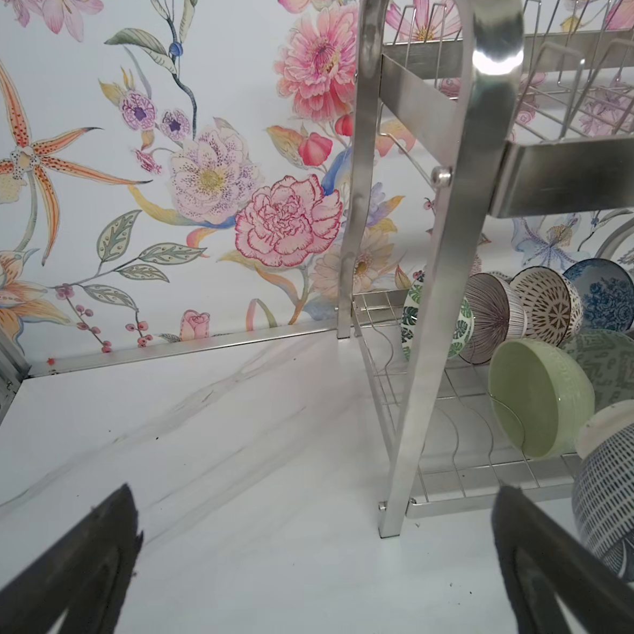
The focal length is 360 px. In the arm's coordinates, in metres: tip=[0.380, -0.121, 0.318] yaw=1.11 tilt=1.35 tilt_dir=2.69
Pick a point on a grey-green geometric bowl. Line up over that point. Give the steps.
Grey-green geometric bowl: pixel (620, 368)
Where the gripper would land: below the picture
Error right in the picture ≈ 0.316 m
Error up in the picture ≈ 0.208 m
Picture right, in the arm's axes = (cos(yaw), sin(yaw)) = (cos(1.11), sin(1.11)) = (0.445, 0.896)
Picture up, in the arm's axes = (-sin(yaw), cos(yaw)) = (-0.896, 0.445)
Move = error right × picture right + error up × picture up = 0.316 × (0.445, 0.896) + 0.208 × (-0.896, 0.445) = (-0.046, 0.376) m
Goal = tip + move = (0.380, -0.121) + (-0.046, 0.376) = (0.334, 0.255) m
Distance to move = √((-0.046)² + 0.376²) = 0.379 m
Lined up before the move (within 0.02 m)? 0.379 ≥ 0.02, so no
